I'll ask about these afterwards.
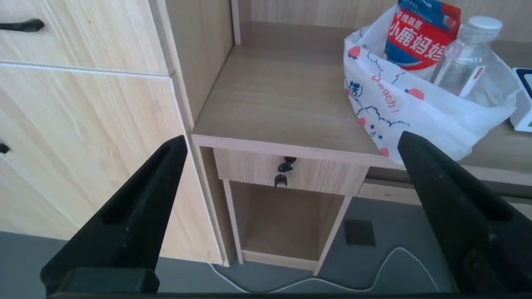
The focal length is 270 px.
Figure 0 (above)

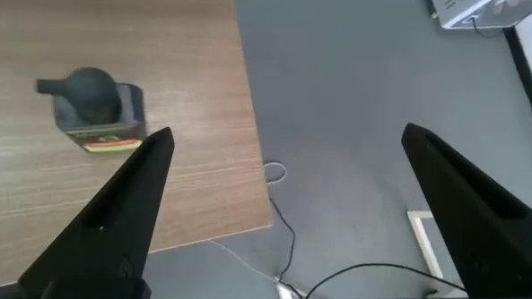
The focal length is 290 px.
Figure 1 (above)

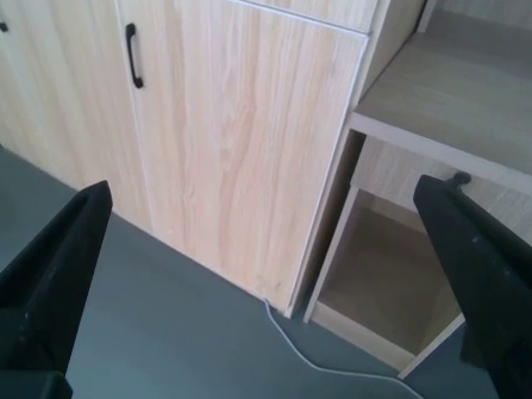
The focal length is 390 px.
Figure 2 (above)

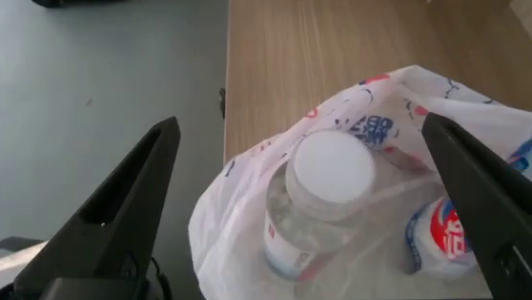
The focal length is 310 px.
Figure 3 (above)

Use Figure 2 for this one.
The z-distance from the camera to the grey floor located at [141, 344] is 0.956 metres.
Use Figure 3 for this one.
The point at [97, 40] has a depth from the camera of 1.362 metres.
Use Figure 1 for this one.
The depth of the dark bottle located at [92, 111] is 0.199 metres.
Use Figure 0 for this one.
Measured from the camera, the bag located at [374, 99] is 0.431 metres away.
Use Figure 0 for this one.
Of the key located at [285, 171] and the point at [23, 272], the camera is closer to the key located at [285, 171].
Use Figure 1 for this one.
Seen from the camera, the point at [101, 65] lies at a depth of 0.320 metres.
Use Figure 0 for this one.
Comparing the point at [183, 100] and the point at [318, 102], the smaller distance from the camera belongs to the point at [183, 100].
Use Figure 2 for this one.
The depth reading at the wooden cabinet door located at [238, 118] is 0.673 metres.
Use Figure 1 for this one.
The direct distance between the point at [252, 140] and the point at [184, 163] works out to 0.089 metres.
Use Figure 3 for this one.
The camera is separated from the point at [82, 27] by 1.412 metres.
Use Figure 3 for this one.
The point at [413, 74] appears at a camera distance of 0.275 metres.
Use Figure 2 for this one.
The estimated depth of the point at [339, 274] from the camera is 1.019 metres.
